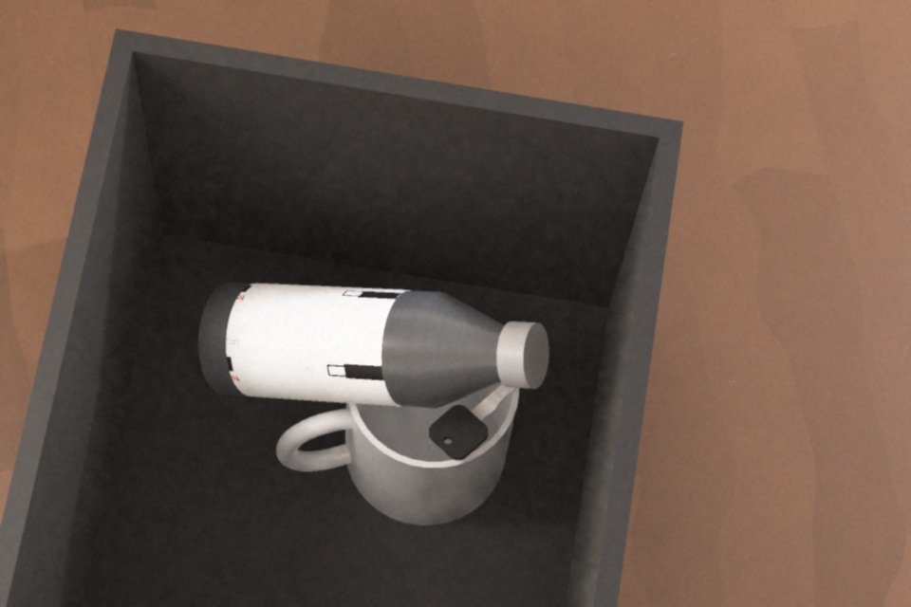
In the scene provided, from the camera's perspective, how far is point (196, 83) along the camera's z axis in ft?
3.77

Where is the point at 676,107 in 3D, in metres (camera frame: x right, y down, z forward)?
(0.121, -0.108, 1.376)

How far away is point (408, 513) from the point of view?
1264 mm

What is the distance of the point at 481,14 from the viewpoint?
1.39 meters

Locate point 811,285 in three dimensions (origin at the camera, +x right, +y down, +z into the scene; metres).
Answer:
(0.191, -0.010, 1.343)

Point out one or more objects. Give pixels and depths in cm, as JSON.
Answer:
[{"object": "key", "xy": [466, 425], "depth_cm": 118.9}]

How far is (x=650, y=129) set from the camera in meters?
1.13

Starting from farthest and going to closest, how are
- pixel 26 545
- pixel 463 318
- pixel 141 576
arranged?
pixel 141 576
pixel 463 318
pixel 26 545

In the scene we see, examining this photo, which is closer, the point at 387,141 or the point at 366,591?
the point at 387,141

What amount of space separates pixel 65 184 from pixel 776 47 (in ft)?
1.31

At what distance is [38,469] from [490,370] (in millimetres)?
210

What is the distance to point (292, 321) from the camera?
1160 mm

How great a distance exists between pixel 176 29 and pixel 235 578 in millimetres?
313

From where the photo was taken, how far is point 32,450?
106.0cm

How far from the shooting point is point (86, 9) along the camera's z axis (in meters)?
1.38

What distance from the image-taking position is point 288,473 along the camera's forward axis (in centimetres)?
128.7

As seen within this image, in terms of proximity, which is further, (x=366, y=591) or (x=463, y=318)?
(x=366, y=591)

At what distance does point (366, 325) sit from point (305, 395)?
0.05 metres
